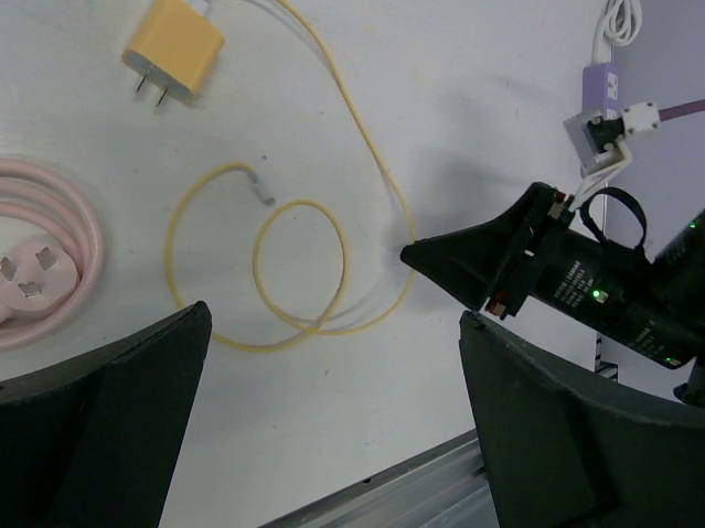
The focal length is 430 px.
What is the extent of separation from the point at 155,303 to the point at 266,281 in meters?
0.079

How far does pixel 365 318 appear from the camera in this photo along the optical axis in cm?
38.4

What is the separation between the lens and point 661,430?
0.052m

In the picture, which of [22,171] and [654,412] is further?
[22,171]

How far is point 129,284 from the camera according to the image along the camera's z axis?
262 mm

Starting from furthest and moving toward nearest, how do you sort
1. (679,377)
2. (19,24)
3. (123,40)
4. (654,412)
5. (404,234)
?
(679,377)
(404,234)
(123,40)
(19,24)
(654,412)

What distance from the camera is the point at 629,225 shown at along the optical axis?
729 mm

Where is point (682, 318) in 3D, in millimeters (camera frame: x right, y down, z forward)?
(198, 32, 256)

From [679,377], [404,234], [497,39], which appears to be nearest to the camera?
[404,234]

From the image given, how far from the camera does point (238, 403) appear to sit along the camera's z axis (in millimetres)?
312

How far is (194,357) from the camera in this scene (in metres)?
0.137

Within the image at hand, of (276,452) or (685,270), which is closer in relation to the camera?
(685,270)

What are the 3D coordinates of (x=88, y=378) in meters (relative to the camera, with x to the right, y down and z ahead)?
(-0.052, 0.023, 0.085)

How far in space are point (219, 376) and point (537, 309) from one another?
437mm

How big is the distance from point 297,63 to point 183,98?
94 millimetres

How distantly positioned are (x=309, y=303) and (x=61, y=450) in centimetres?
27.1

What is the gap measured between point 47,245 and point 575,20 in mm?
676

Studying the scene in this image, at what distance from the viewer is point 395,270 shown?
1.321 feet

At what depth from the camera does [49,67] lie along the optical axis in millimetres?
230

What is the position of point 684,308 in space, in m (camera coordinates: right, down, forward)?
(0.193, 0.026, 0.248)

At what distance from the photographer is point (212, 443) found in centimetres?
30.2

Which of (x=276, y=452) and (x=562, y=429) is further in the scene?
(x=276, y=452)

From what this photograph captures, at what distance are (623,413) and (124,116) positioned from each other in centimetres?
28.1
